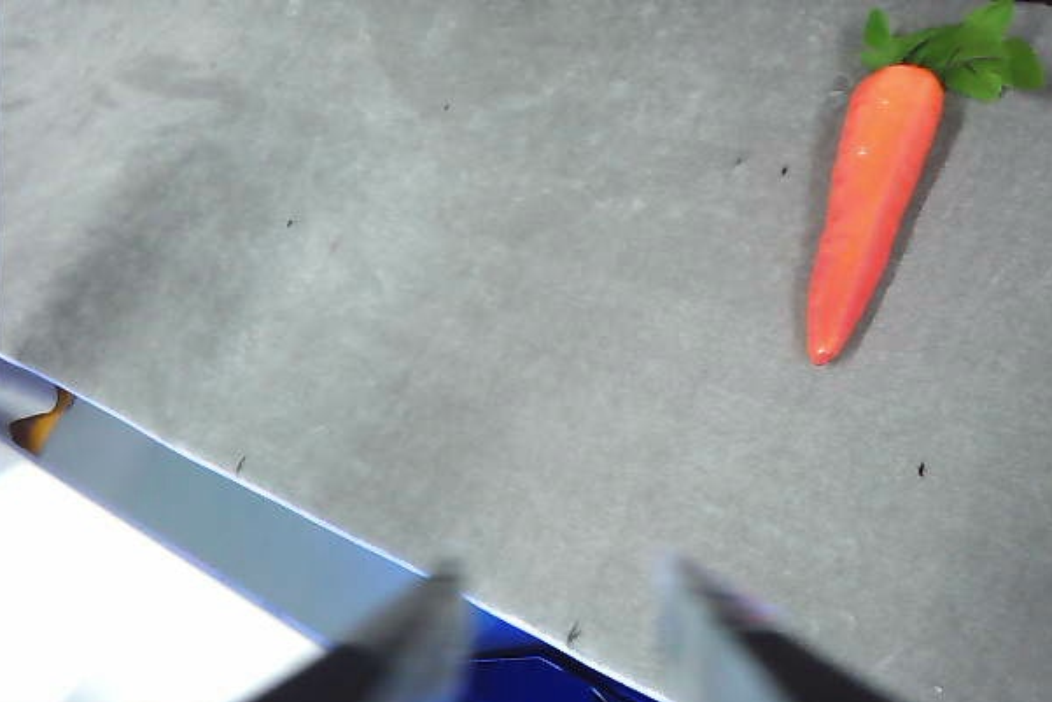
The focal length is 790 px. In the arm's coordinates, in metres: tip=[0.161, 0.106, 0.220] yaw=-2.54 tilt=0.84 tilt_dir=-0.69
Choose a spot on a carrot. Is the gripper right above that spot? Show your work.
Carrot: at (967, 56)
Going straight down, the gripper lands at: (717, 693)
Offset right in the image ≈ 0.135 m
Offset up in the image ≈ 0.267 m
Image right, in the arm's axes = (cos(yaw), sin(yaw)) = (cos(-2.54), sin(-2.54)) = (-0.824, -0.566)
Image up, in the arm's axes = (-sin(yaw), cos(yaw)) = (0.566, -0.824)
Move = offset right × image right + offset up × image up = 0.135 × (-0.824, -0.566) + 0.267 × (0.566, -0.824) = (0.040, -0.296) m
Goal = tip + move = (0.161, 0.106) + (0.040, -0.296) = (0.201, -0.190) m
Distance to move = √(0.040² + (-0.296)²) = 0.299 m
Lined up (within 0.02 m)? 0.299 ≥ 0.02, so no
